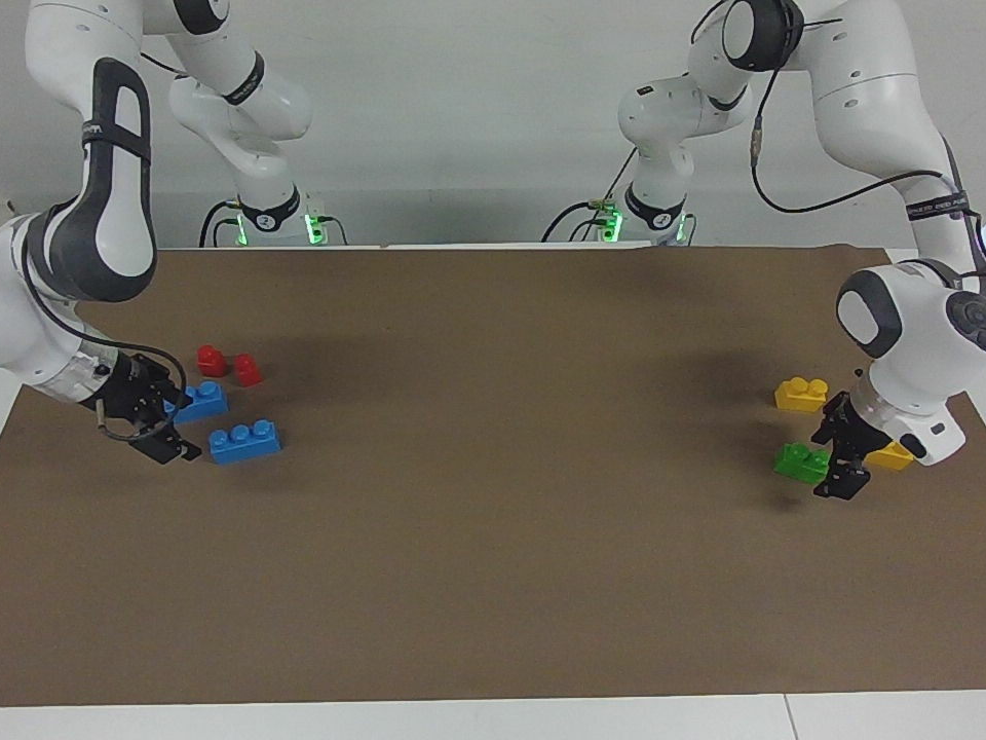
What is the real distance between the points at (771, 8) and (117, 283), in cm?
82.7
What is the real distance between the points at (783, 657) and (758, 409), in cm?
38.2
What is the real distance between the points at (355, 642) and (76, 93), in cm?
71.0
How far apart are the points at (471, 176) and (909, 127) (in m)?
1.278
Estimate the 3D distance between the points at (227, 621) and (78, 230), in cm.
52.3
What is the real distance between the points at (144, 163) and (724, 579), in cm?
89.0
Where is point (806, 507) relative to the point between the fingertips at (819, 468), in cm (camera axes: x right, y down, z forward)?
-1.8, 5.8, 0.1
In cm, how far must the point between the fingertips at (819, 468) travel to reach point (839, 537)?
10.0
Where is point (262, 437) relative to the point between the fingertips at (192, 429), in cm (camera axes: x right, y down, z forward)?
6.8, 2.0, 8.5
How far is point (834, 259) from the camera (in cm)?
124.3
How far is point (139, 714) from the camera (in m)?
0.767
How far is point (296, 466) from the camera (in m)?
0.969
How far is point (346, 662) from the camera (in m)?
0.808
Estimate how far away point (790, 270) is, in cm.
122.4
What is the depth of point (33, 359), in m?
0.641
